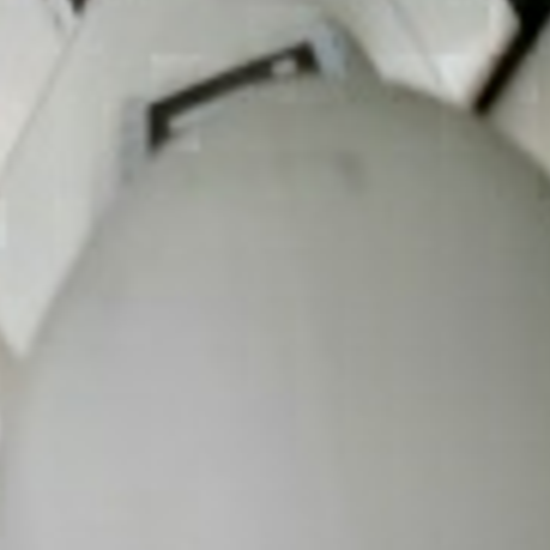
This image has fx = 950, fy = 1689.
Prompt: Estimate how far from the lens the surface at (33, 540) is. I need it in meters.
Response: Around 0.064 meters.

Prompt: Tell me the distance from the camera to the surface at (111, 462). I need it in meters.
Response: Around 0.061 meters.

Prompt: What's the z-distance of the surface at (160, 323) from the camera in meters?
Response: Around 0.063 meters.

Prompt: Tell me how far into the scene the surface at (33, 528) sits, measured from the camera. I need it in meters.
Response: Around 0.064 meters.

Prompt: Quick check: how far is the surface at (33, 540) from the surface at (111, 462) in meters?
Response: Around 0.007 meters.

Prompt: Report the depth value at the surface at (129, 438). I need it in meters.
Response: Around 0.061 meters.

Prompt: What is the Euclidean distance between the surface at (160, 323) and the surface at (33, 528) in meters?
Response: Around 0.012 meters.

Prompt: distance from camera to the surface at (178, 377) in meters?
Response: Around 0.060 meters.

